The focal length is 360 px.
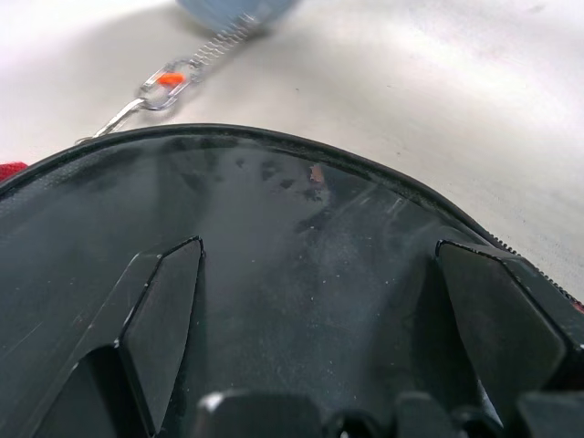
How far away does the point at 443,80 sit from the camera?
0.17 meters

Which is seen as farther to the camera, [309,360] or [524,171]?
[524,171]

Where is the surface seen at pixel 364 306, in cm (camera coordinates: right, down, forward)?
(2.0, 2.4, 10.1)

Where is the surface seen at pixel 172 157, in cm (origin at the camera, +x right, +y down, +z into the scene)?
(-4.3, -2.3, 13.0)

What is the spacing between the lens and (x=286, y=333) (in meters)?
0.10

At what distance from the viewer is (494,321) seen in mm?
75

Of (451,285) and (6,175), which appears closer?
(451,285)

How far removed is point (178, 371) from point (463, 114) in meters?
0.15

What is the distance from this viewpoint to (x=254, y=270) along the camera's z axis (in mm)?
106

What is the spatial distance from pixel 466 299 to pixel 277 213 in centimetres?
6.1

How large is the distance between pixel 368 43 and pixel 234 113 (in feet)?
0.29

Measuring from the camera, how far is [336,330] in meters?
0.10

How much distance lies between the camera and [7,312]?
0.319ft

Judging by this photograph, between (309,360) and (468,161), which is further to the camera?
(468,161)

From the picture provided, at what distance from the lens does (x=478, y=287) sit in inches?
3.18

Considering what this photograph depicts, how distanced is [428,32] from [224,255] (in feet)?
0.59

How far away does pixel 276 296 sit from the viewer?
102mm

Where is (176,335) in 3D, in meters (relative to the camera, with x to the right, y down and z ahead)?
(-0.026, 0.026, 0.080)

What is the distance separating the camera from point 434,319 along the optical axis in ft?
0.32

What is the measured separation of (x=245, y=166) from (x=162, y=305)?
68 mm
